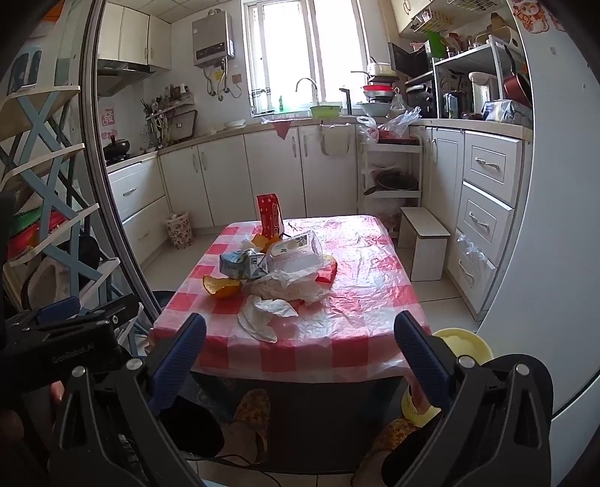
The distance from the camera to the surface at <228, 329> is 0.35m.
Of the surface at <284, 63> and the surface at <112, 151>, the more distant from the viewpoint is the surface at <284, 63>.
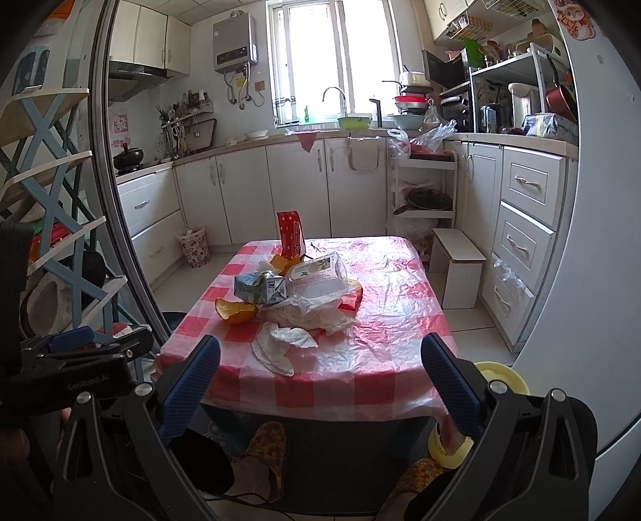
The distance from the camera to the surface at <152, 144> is 1.62m.
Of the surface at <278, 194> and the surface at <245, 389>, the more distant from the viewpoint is the surface at <278, 194>.
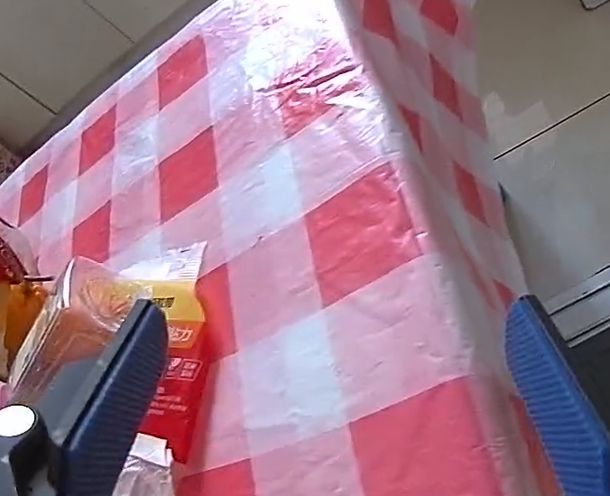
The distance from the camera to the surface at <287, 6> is 0.37m.
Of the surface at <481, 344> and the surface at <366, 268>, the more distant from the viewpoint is the surface at <366, 268>.
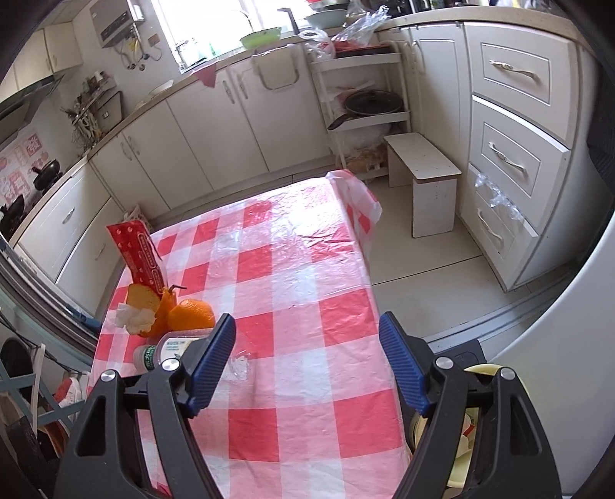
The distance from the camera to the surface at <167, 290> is 0.26m.
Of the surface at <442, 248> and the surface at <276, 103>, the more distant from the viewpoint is the surface at <276, 103>.
